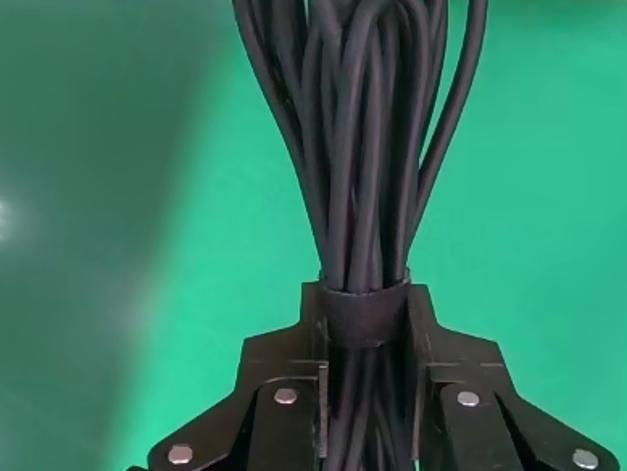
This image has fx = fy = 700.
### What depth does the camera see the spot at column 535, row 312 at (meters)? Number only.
0.301

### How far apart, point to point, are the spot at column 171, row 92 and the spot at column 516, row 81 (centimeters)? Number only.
18.7

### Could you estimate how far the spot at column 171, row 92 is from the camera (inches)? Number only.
15.5

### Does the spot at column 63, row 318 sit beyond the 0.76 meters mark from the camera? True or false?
False

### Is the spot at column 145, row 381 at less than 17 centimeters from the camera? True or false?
False

